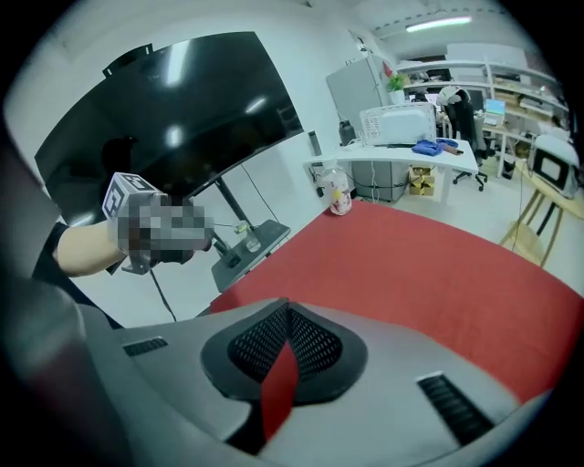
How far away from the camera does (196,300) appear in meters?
1.031

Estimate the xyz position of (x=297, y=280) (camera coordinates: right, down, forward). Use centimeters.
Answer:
(1.6, 11.6, 32.6)

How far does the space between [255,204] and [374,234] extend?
95.7cm

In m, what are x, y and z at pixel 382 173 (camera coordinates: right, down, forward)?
(0.981, -0.628, 1.240)

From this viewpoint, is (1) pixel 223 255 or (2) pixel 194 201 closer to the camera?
(1) pixel 223 255

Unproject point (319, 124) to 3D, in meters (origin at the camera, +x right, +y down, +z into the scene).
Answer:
(0.290, -1.063, 1.134)

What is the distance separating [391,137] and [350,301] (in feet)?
3.228

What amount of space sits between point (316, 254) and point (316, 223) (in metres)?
0.137

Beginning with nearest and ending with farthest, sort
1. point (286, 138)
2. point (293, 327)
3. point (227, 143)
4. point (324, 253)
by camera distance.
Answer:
point (293, 327) → point (324, 253) → point (227, 143) → point (286, 138)

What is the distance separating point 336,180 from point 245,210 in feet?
2.824

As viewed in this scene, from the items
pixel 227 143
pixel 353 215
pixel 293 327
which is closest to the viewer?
pixel 293 327

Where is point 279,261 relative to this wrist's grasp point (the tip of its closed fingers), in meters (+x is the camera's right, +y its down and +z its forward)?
(-0.024, 0.031, 0.292)

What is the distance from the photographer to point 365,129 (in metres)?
0.743

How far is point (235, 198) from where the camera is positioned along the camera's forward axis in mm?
1004

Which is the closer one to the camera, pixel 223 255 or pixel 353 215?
pixel 353 215

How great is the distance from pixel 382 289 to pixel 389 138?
3.098ft

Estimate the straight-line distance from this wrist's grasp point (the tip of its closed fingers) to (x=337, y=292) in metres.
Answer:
0.201

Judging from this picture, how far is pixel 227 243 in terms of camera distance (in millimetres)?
725

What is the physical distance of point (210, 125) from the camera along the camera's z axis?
1.495 feet

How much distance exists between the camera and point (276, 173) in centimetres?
111.1

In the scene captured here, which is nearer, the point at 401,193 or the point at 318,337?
the point at 318,337

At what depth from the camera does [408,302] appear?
7.33 inches

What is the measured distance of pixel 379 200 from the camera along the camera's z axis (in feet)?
4.868

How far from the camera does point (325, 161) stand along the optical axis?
0.364 meters

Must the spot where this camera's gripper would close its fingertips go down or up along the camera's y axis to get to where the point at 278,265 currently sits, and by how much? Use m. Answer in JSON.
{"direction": "down", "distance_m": 0.041}

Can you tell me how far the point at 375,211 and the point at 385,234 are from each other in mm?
109

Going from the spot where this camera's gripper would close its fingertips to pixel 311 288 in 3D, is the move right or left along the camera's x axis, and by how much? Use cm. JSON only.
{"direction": "right", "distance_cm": 5.5}
